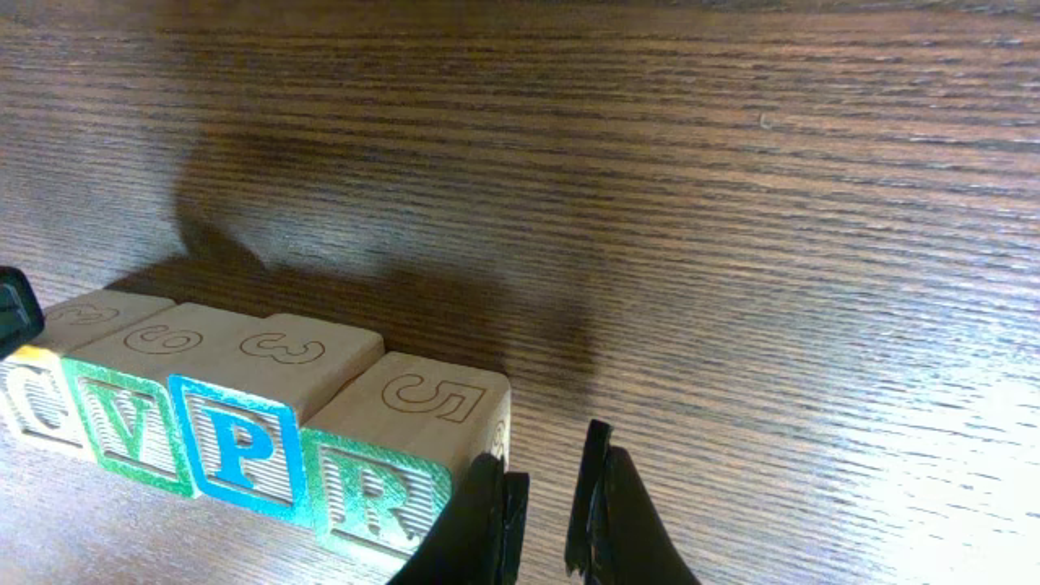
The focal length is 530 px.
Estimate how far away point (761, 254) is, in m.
0.09
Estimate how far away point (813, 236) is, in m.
0.09
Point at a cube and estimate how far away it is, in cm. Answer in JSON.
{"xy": [262, 384], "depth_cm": 9.9}
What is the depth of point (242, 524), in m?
0.17
